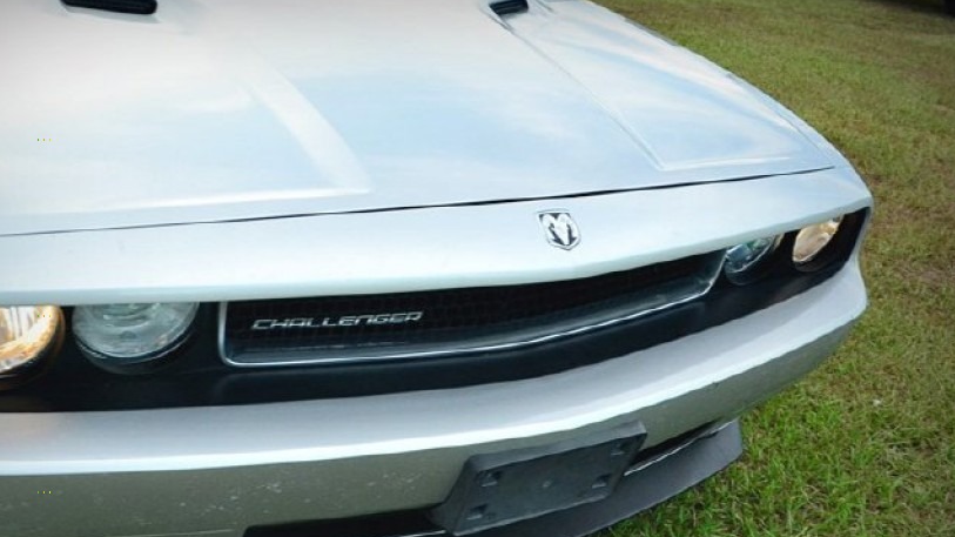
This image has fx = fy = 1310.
I'd like the real length of the license plate bracket, please. Answer in a sentence. -> The object referred to as the license plate bracket is roughly 0.34 meters long.
What is the Euclidean distance between the hood scoop at (107, 1) and the car hood at (302, 88)? Answer in a sentence. -> As the crow flies, the hood scoop at (107, 1) to the car hood at (302, 88) is 0.41 meters.
How far back from the lens is the hood scoop at (107, 1)? Answer in a sentence. -> The hood scoop at (107, 1) has a depth from the camera of 2.13 meters.
depth of the car grille
Answer in a sentence. -> From the lens, the car grille is about 1.87 meters away.
What's the z-distance of the car hood from the camera? Answer in a sentence. -> Looking through the camera, the car hood is about 1.97 meters away.
depth from camera for the license plate bracket
Answer in a sentence. -> The distance from the camera to the license plate bracket comes out to 1.93 meters.
